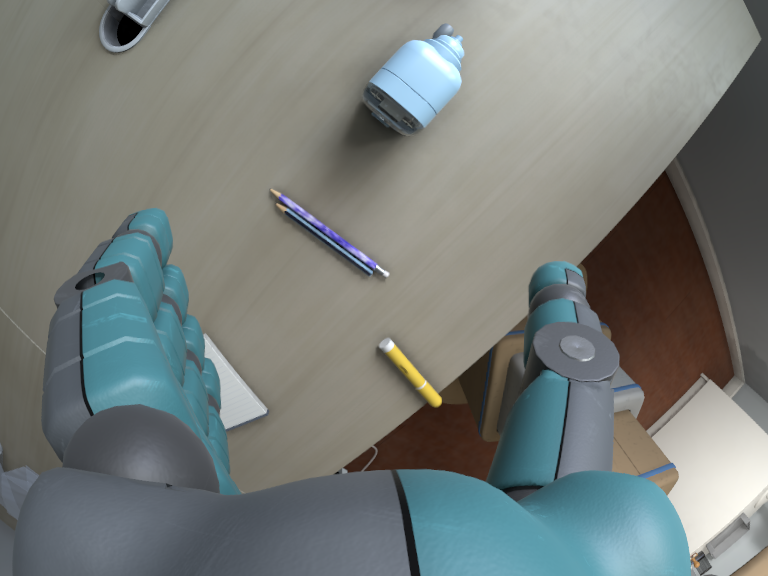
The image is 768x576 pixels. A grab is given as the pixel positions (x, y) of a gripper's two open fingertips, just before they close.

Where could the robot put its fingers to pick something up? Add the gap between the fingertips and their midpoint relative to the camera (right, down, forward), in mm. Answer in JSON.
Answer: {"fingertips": [[399, 379], [424, 364]], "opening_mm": 38, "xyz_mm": [35, 106, 467]}

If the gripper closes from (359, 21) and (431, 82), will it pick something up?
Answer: No

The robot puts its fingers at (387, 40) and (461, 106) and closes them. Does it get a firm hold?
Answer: Yes

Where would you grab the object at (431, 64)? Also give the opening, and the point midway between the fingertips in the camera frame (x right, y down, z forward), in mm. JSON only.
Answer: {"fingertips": [[386, 45], [457, 106]], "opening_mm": 83, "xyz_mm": [33, -183, 288]}

